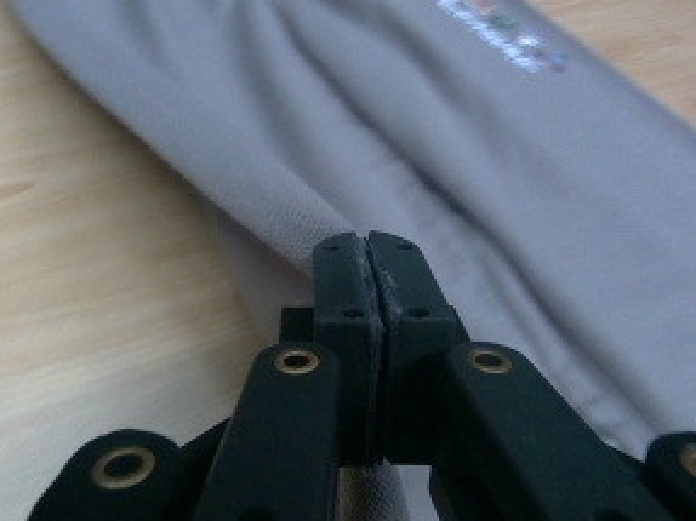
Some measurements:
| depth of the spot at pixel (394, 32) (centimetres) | 30.8 |
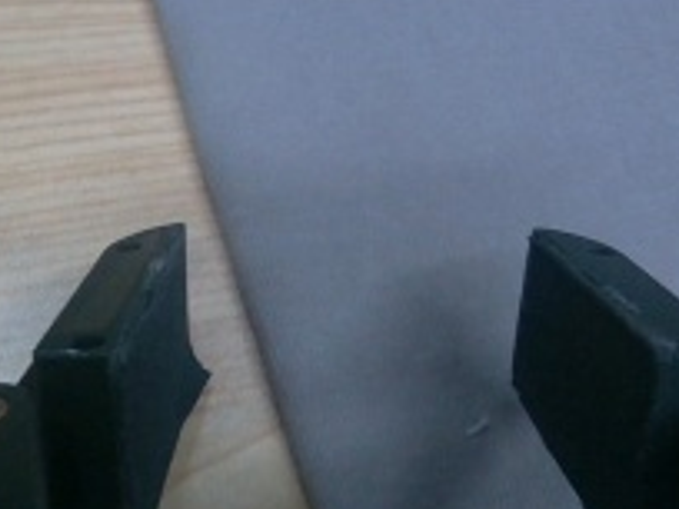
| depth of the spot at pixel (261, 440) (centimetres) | 10.5 |
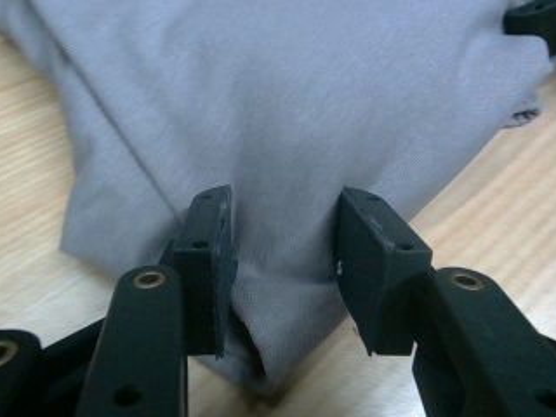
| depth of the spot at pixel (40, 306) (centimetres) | 10.2 |
